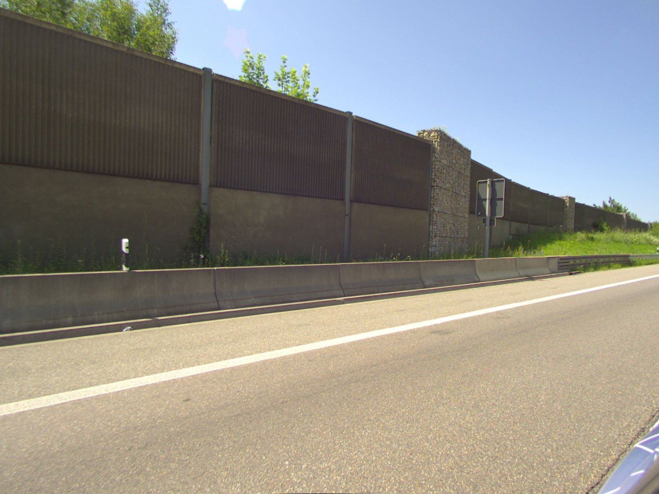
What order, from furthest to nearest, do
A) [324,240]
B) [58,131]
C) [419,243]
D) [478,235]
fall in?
[478,235]
[419,243]
[324,240]
[58,131]

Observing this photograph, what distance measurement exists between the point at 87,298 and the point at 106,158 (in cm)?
334

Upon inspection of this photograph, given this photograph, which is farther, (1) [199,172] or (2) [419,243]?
(2) [419,243]

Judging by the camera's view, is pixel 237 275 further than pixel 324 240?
No

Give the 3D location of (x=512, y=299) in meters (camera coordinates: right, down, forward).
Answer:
(4.80, 1.33, 10.84)

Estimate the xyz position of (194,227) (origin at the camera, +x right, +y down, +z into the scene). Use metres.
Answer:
(-3.34, -0.46, 9.99)

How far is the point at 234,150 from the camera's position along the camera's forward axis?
35.1 ft

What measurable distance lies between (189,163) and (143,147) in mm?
1095

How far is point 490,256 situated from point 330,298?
378 inches

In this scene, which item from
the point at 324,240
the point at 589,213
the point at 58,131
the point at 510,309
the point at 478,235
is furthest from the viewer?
the point at 589,213

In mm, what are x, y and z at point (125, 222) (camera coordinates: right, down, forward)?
(-4524, -527, 8932)

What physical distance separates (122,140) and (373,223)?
8318 mm

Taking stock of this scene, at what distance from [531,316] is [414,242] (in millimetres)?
8030

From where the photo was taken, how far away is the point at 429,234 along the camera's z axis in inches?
667

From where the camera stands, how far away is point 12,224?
7618 millimetres

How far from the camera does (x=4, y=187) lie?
7.52 metres

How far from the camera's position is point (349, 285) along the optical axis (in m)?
10.8

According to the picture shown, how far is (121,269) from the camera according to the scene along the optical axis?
882 centimetres

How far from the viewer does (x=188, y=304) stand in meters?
7.84

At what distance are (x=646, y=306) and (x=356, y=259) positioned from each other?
24.5 feet

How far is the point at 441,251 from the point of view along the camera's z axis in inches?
688

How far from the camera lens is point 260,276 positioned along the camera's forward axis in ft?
29.8

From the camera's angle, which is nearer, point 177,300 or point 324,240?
point 177,300
